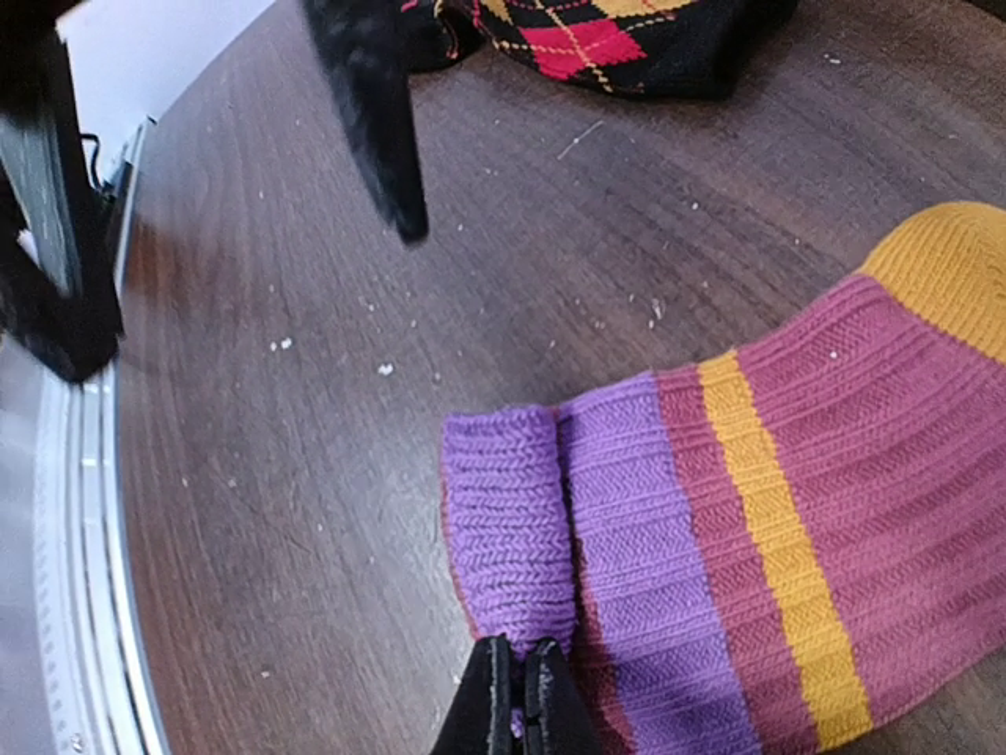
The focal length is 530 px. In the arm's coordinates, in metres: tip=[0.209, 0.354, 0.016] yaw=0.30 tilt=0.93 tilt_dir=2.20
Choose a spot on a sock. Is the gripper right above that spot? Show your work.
Sock: pixel (756, 535)
Going straight down, the gripper lands at: (538, 655)
Gap right in the picture: about 0.046 m
Gap up in the picture: about 0.019 m
Picture right, in the arm's axes = (cos(yaw), sin(yaw)) = (cos(0.30), sin(0.30)) = (0.955, 0.296)
Picture up, in the arm's axes = (-sin(yaw), cos(yaw)) = (-0.296, 0.955)
Move = gap right * picture right + gap up * picture up = 0.046 * (0.955, 0.296) + 0.019 * (-0.296, 0.955) = (0.038, 0.032) m
New position = tip + move = (0.209, 0.354) + (0.038, 0.032) = (0.247, 0.386) m
Length of the move = sqrt(0.038^2 + 0.032^2) = 0.050 m
Lined up (within 0.02 m)? 0.050 >= 0.02, so no
